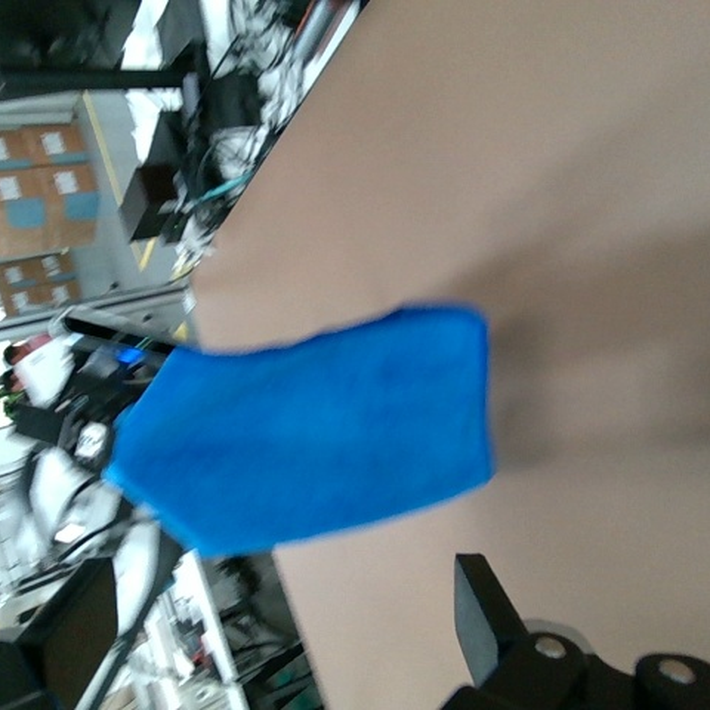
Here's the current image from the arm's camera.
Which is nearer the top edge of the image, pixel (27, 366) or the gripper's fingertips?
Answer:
Pixel (27, 366) is nearer the top of the image than the gripper's fingertips.
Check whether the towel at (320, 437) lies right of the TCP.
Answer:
Yep.
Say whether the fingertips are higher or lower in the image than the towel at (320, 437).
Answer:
The fingertips are lower in the image.
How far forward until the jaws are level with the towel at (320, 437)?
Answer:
169 mm ahead.
